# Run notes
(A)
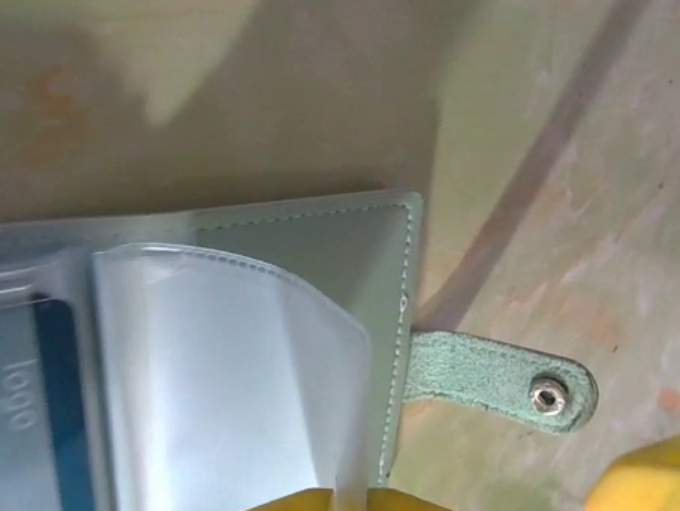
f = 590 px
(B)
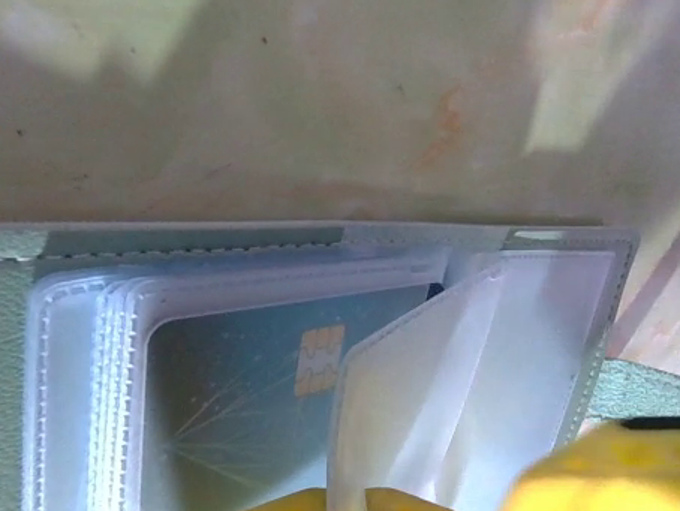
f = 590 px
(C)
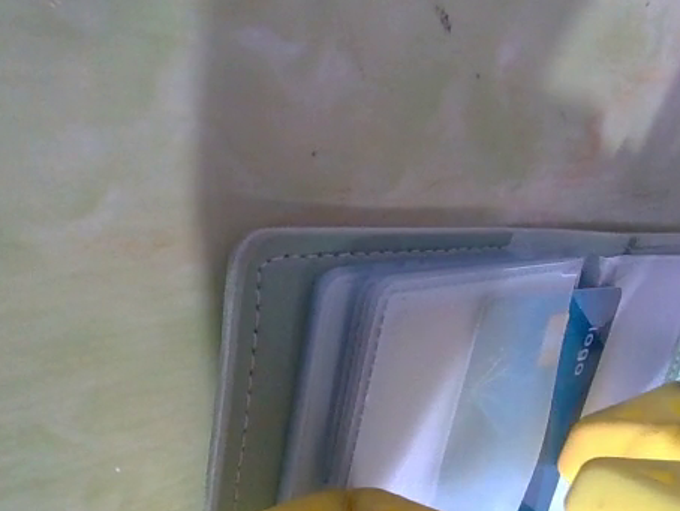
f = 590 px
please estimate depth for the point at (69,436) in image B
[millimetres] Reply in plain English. That's 69 millimeters.
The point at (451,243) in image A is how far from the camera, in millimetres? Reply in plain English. Depth: 163 millimeters.
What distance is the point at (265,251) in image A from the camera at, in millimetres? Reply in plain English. Around 115 millimeters.
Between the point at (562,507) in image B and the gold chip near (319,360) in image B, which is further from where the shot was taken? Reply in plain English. It would be the point at (562,507) in image B.
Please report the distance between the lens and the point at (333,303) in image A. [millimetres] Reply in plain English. It's 130 millimeters away.
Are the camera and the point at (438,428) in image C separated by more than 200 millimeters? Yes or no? No.
